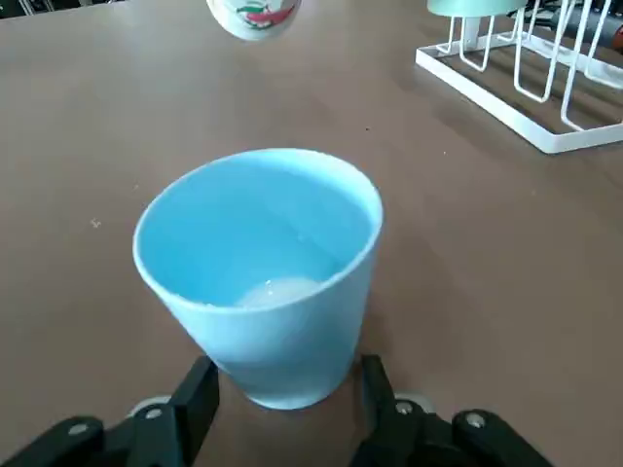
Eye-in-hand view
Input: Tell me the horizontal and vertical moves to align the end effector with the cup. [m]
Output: left by 0.005 and up by 0.040
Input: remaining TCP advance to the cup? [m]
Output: 0.017
